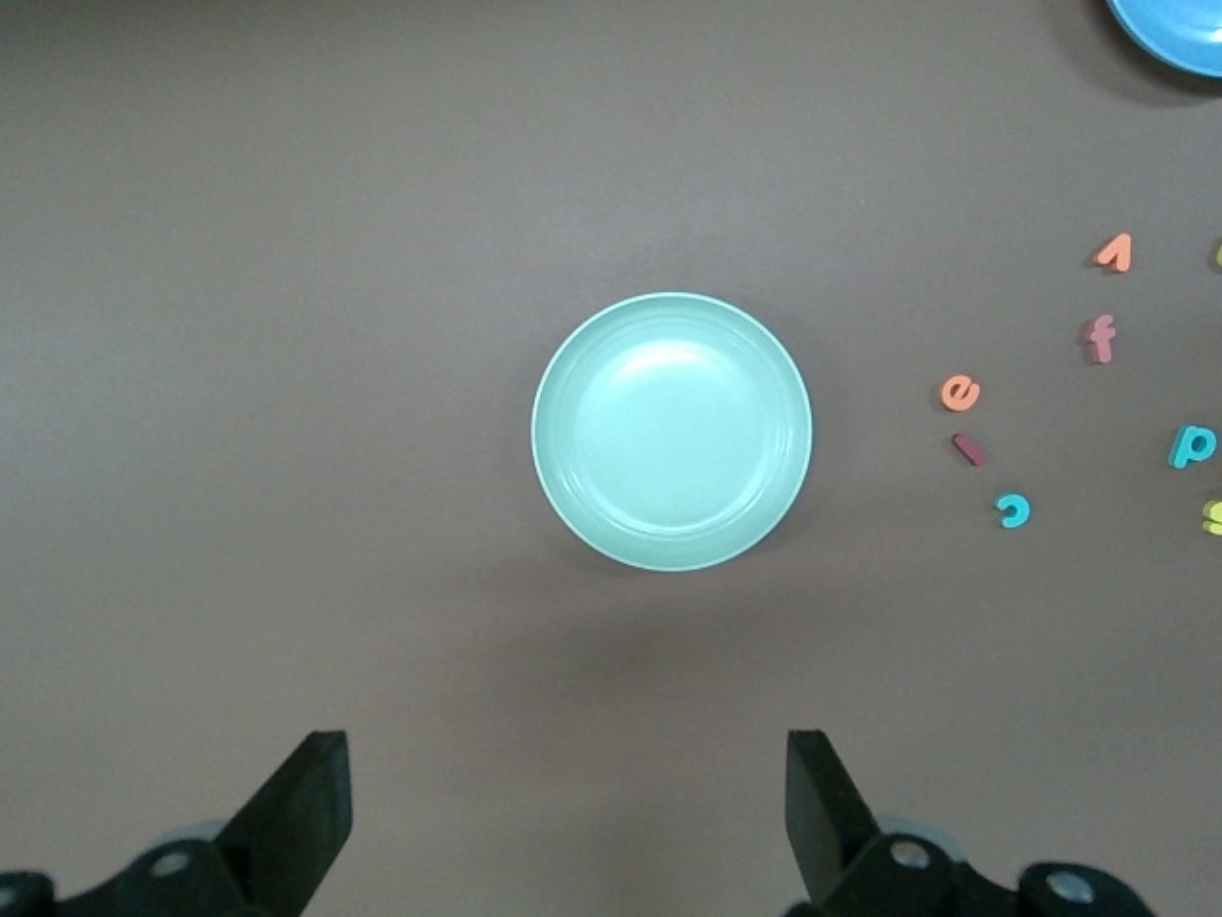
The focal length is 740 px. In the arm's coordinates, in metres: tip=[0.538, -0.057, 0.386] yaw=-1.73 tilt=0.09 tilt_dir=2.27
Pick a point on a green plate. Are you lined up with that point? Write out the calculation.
Green plate: at (674, 428)
Where the gripper would land: (635, 468)
Gap right in the picture ≈ 0.030 m
Gap up in the picture ≈ 0.028 m
Picture right, in the arm's axes = (cos(yaw), sin(yaw)) = (cos(-1.73), sin(-1.73)) = (-0.159, -0.987)
Picture up, in the arm's axes = (-sin(yaw), cos(yaw)) = (0.987, -0.159)
Move = gap right * picture right + gap up * picture up = 0.030 * (-0.159, -0.987) + 0.028 * (0.987, -0.159) = (0.023, -0.034) m
Target = tip + move = (0.538, -0.057) + (0.023, -0.034) = (0.561, -0.091) m
Distance to move = sqrt(0.023^2 + (-0.034)^2) = 0.041 m
Lined up (within 0.02 m)? 0.041 >= 0.02, so no
